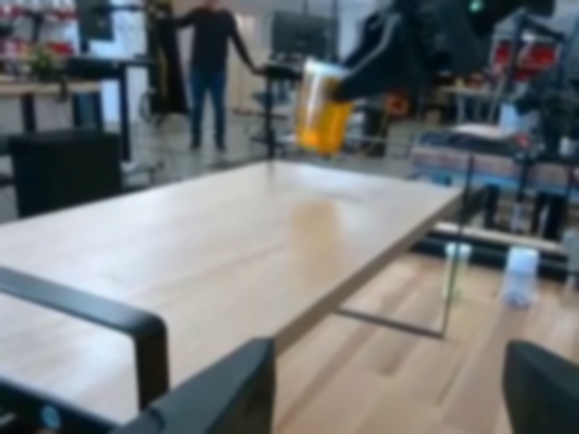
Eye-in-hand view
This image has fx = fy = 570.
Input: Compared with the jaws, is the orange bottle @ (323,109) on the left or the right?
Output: left
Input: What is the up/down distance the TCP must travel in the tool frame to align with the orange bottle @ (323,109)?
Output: 21 millimetres up
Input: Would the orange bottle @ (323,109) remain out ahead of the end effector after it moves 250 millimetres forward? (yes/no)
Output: yes
